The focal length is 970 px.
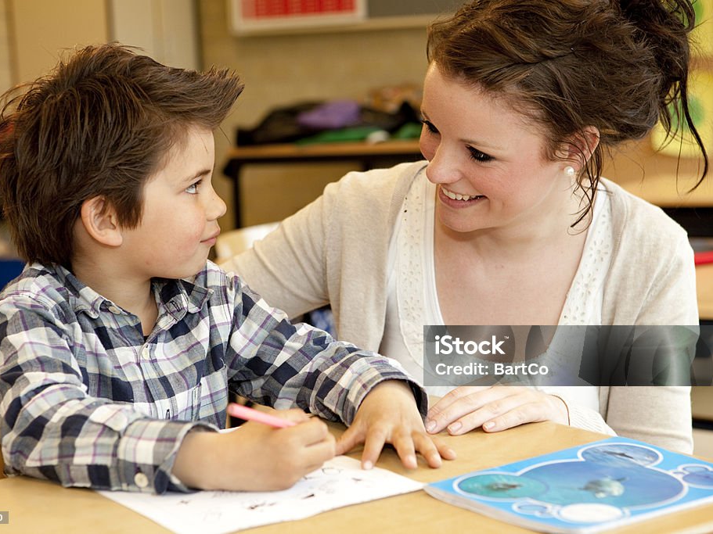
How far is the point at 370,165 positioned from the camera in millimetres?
4063

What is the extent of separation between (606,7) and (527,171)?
24 centimetres

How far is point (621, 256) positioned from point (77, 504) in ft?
2.73

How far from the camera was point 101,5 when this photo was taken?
4774mm

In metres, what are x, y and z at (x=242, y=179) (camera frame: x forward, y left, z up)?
(5.24, 0.62, 0.48)

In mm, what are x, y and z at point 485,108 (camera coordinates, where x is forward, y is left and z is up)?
(1205, -161, 198)

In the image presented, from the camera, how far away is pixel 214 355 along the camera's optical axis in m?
1.07

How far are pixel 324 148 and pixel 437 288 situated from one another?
2725 mm

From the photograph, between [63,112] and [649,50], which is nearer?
[63,112]

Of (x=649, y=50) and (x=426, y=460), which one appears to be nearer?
(x=426, y=460)

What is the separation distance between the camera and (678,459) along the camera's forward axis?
81 cm

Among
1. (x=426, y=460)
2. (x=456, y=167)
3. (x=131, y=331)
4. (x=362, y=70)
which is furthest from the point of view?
(x=362, y=70)

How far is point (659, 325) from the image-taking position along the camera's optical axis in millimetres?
1294

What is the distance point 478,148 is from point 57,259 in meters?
0.53

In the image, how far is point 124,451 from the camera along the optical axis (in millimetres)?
766

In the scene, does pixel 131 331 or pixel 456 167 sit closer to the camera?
pixel 131 331

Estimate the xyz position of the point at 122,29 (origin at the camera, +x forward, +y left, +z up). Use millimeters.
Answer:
(4799, 1167, 1187)

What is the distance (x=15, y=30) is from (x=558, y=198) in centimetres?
436

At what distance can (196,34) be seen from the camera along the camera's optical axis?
17.3 ft

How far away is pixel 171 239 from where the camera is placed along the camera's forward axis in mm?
999

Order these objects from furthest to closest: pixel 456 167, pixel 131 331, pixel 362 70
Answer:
pixel 362 70, pixel 456 167, pixel 131 331

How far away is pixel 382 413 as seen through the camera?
2.96ft

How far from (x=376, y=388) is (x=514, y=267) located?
51cm
